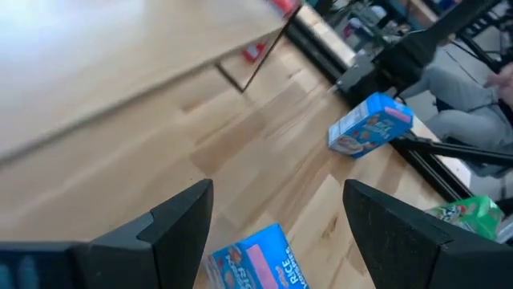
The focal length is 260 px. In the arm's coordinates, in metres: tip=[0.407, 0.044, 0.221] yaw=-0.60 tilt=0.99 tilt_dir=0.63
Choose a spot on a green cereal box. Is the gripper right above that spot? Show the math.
Green cereal box: at (474, 213)
Where the gripper would land: (173, 264)
Error right in the picture ≈ 0.418 m
Error up in the picture ≈ 0.080 m
Picture right, in the arm's axes = (cos(yaw), sin(yaw)) = (cos(-0.60), sin(-0.60)) = (0.825, -0.565)
Picture up, in the arm's axes = (-sin(yaw), cos(yaw)) = (0.565, 0.825)
Move = error right * picture right + error up * picture up = 0.418 * (0.825, -0.565) + 0.080 * (0.565, 0.825) = (0.390, -0.170) m
Goal = tip + move = (0.407, 0.044) + (0.390, -0.170) = (0.797, -0.126) m
Distance to move = sqrt(0.390^2 + (-0.170)^2) = 0.425 m
Lined up (within 0.02 m)? 0.425 >= 0.02, so no
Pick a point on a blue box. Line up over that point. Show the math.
Blue box: at (378, 120)
Where the gripper would land: (173, 264)
Error right in the picture ≈ 0.266 m
Error up in the picture ≈ 0.213 m
Picture right, in the arm's axes = (cos(yaw), sin(yaw)) = (cos(-0.60), sin(-0.60)) = (0.825, -0.565)
Picture up, in the arm's axes = (-sin(yaw), cos(yaw)) = (0.565, 0.825)
Move = error right * picture right + error up * picture up = 0.266 * (0.825, -0.565) + 0.213 * (0.565, 0.825) = (0.340, 0.025) m
Goal = tip + move = (0.407, 0.044) + (0.340, 0.025) = (0.747, 0.069) m
Distance to move = sqrt(0.340^2 + 0.025^2) = 0.341 m
Lined up to begin with (within 0.02 m)? 0.341 >= 0.02, so no
